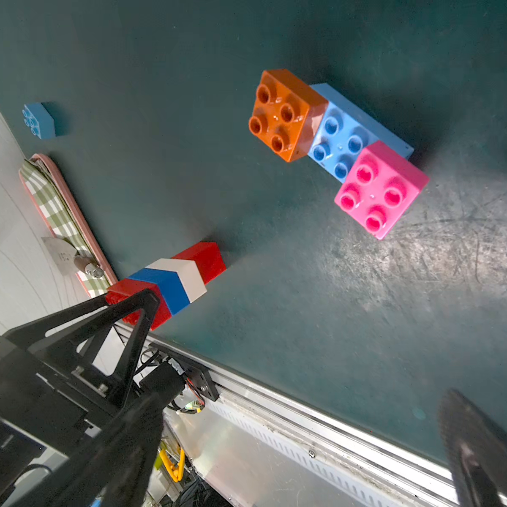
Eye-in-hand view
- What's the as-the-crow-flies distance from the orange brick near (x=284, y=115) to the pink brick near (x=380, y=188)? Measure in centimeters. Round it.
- 6 centimeters.
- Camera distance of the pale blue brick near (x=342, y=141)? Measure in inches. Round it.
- 6 inches.
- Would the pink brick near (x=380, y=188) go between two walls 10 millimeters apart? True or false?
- False.
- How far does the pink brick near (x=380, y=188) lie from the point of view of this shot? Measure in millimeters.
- 135 millimeters.
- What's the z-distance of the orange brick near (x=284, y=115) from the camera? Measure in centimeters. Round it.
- 15 centimeters.
